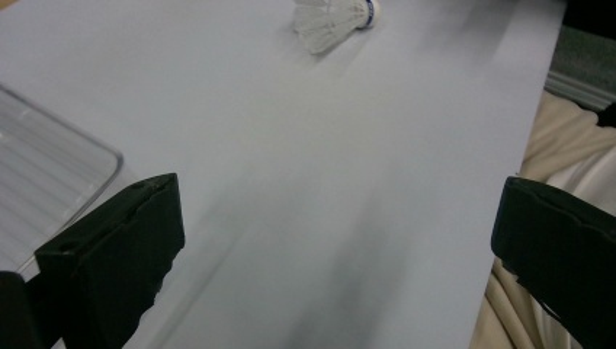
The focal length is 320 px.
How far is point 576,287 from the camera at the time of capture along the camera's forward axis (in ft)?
0.218

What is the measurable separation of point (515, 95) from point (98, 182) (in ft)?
1.130

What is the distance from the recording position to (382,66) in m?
0.290

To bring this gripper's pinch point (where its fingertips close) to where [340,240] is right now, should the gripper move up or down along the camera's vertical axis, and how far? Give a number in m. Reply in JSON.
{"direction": "down", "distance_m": 0.036}

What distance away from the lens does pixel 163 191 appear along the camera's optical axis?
0.079 m

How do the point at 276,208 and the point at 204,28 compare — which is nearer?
the point at 276,208

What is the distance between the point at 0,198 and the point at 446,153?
0.323m

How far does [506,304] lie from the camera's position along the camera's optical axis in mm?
236

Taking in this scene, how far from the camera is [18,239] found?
203 millimetres

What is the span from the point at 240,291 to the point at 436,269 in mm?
124

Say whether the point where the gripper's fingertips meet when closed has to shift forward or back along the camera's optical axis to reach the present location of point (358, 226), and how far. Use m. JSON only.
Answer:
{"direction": "forward", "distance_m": 0.100}

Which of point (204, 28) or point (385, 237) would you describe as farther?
point (204, 28)

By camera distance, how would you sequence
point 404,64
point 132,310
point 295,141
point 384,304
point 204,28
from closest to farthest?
point 132,310, point 384,304, point 295,141, point 404,64, point 204,28

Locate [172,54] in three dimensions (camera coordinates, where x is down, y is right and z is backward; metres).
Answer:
(-0.112, -0.126, -0.292)

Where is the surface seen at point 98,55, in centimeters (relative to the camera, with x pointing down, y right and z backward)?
(-10.9, -19.4, -28.8)

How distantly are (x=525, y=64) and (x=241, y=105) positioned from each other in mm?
265

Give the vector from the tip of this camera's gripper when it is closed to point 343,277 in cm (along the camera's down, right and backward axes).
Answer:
(5.6, 1.3, -8.3)

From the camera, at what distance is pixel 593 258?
0.063 metres

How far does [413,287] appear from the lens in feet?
0.640

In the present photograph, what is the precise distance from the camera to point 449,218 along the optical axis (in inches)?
8.57

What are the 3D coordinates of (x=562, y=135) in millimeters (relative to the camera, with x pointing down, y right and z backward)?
(-39, 258, -317)

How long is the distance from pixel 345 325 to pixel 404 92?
194mm

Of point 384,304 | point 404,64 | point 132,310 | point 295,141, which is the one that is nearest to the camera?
point 132,310

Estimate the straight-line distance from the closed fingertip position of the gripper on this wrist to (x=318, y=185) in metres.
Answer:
0.114

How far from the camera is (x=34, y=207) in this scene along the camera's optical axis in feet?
0.702

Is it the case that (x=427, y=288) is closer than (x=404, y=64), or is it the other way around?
(x=427, y=288)

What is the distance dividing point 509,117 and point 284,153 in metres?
0.191
